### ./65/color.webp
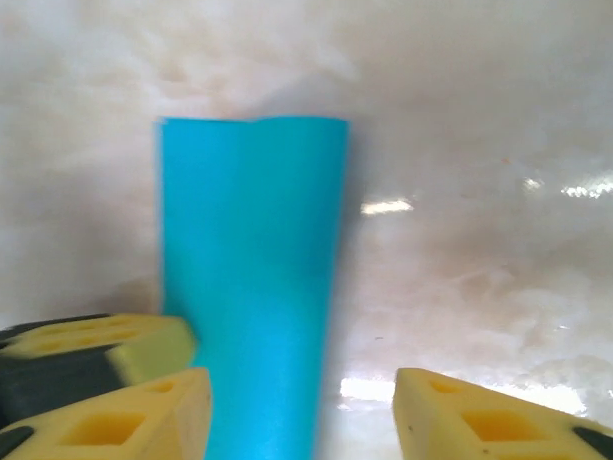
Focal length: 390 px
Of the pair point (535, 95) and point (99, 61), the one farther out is point (99, 61).
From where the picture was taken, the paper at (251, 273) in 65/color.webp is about six inches away.
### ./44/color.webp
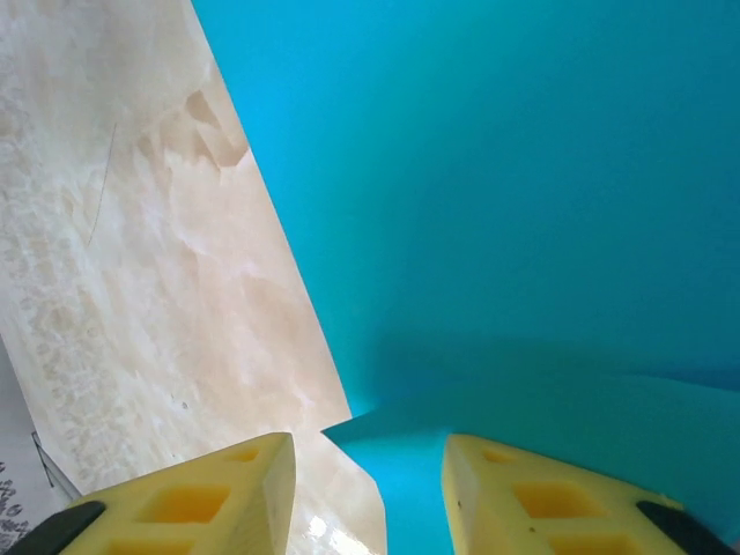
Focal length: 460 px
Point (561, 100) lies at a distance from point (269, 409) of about four inches.
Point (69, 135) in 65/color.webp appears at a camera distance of seven inches.
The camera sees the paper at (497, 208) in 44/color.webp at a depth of three inches.
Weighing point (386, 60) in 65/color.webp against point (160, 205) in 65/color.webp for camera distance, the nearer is point (386, 60) in 65/color.webp.
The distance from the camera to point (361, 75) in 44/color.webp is three inches.
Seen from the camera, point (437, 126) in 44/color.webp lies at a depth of three inches.
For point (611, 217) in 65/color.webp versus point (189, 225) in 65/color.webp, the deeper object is point (189, 225) in 65/color.webp.
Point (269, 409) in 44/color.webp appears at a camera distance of five inches.
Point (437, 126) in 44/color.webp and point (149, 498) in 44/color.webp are three inches apart.
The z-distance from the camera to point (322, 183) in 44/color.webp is four inches.
